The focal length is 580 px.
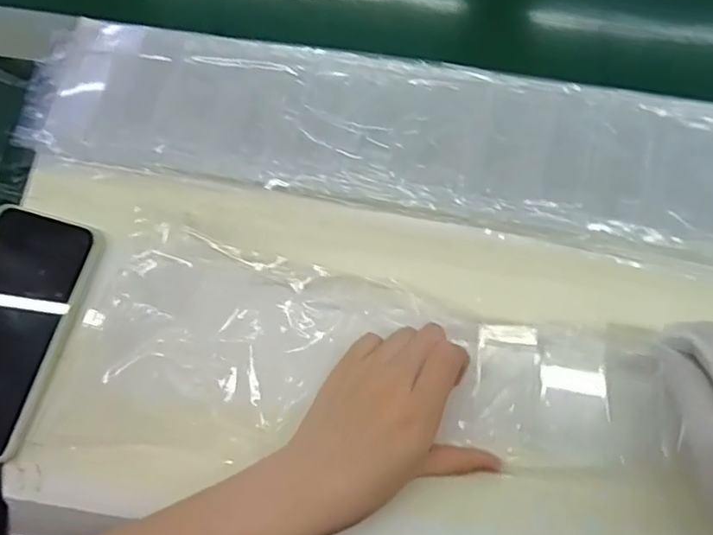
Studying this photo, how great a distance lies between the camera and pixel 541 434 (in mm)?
360

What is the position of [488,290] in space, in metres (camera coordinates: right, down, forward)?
(0.112, 0.019, 0.474)

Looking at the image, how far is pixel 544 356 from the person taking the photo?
0.365 metres

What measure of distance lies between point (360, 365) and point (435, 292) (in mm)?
143

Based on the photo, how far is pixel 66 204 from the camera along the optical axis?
0.420 meters

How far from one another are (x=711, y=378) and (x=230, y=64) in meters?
0.365

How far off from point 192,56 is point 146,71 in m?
0.032

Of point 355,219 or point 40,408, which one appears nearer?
point 40,408

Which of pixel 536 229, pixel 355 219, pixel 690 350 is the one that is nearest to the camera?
pixel 690 350

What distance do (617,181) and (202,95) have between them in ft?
0.953

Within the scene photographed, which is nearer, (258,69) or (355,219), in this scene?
(258,69)

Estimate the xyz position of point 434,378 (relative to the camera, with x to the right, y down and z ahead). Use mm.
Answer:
(47, 65, 338)

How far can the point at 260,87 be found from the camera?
0.402m

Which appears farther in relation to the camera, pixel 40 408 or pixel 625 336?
pixel 40 408

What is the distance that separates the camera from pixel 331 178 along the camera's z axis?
38.8 cm

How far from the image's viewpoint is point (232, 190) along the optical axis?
403 mm

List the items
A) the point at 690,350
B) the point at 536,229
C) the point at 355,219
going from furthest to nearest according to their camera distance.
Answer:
the point at 355,219
the point at 536,229
the point at 690,350

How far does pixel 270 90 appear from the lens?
40.0 cm

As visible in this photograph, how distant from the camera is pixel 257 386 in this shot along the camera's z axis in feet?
1.220

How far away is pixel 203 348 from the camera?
384mm

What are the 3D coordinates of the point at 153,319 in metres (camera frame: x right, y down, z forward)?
(-0.126, 0.032, 0.381)

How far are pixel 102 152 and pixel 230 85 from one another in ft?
0.322
